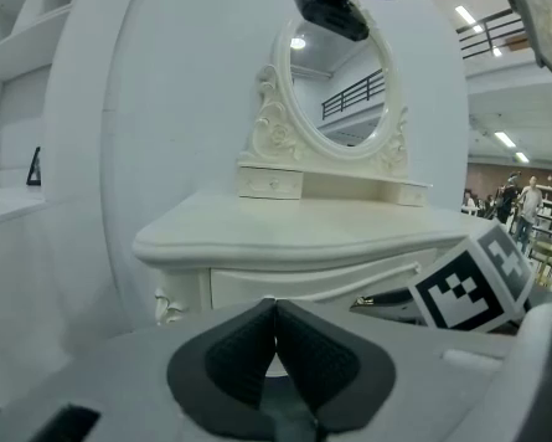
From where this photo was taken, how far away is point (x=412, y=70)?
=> Approximately 0.617 metres.
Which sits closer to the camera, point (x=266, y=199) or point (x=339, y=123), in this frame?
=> Point (x=266, y=199) is the nearer one.
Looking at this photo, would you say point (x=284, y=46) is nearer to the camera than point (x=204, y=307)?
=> nope
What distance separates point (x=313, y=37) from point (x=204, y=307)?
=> Straight line: 0.864 metres.
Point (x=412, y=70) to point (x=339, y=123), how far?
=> roughly 0.548 metres
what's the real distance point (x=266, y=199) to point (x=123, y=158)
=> They're about 0.488 metres apart.
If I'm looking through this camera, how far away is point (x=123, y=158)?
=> 0.482 metres from the camera.
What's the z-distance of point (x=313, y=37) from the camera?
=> Approximately 0.505 metres.
